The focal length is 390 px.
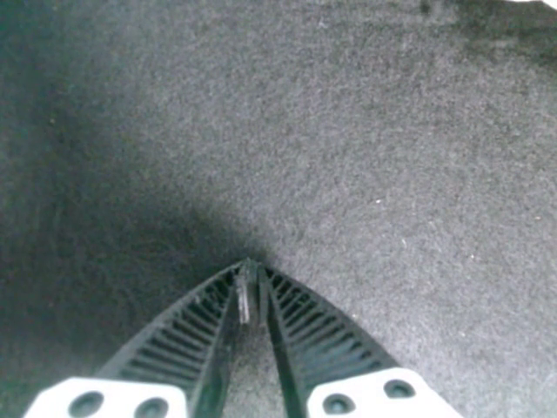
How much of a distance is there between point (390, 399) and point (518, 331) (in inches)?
3.45

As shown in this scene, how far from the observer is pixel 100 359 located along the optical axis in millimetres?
118

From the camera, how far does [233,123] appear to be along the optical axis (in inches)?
4.98

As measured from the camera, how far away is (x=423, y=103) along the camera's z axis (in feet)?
0.437

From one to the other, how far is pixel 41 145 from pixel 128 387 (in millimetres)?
78

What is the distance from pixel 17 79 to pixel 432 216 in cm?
13.7

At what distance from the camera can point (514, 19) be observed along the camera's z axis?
137 mm

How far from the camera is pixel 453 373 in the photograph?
5.22 inches

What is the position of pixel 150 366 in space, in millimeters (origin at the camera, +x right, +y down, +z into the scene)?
(-26, 34, 84)

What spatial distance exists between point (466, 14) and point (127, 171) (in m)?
0.123

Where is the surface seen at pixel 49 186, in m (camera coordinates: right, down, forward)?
(-0.066, -0.005, 0.117)

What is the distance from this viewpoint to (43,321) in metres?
0.116

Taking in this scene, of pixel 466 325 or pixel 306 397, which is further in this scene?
pixel 466 325

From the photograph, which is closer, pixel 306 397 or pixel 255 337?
pixel 306 397

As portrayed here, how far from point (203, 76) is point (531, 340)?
5.52 inches

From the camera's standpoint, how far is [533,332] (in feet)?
0.443

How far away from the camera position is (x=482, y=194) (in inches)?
5.31

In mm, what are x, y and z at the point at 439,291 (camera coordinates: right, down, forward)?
(55, 29, 133)

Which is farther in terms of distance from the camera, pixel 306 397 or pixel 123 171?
pixel 123 171

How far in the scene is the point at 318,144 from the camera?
12.9 cm

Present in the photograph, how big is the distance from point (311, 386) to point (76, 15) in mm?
124
